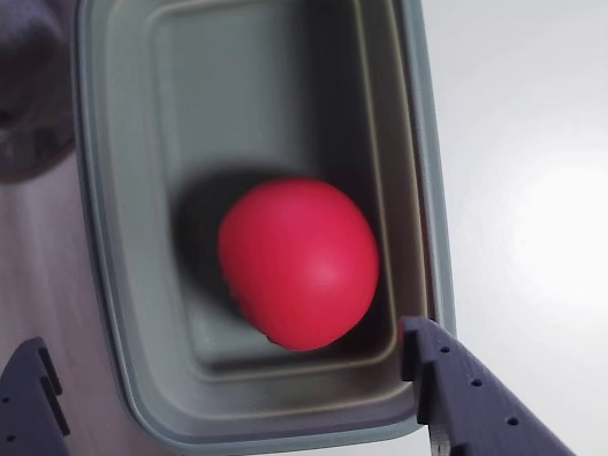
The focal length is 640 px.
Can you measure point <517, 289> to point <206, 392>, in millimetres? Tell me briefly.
The direct distance between point <517, 289> and point <206, 392> works out to 143 mm.
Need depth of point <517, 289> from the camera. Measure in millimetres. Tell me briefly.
From where the picture was taken, point <517, 289> is about 268 mm away.
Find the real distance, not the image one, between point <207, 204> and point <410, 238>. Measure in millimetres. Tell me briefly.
The distance from point <207, 204> to point <410, 238> is 93 mm.
